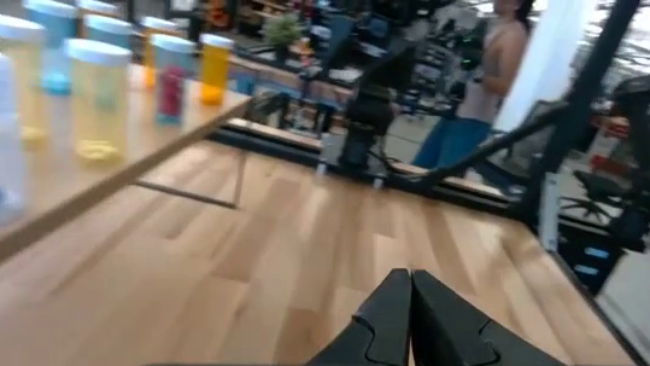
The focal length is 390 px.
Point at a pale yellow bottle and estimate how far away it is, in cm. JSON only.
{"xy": [100, 59], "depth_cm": 20.1}
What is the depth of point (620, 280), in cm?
287.3
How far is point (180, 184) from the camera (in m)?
0.529
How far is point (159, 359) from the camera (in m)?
0.288
